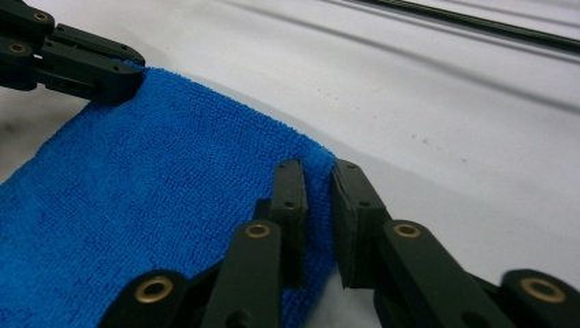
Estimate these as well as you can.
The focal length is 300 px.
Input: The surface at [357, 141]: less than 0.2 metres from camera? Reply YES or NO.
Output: YES.
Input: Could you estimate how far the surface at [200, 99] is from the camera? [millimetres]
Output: 125
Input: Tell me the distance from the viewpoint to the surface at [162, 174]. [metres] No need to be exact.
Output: 0.11
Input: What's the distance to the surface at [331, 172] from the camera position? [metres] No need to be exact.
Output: 0.09
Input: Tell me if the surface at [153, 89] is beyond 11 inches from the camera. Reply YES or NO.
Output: NO.
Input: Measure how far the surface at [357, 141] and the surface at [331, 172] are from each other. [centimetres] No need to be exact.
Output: 4
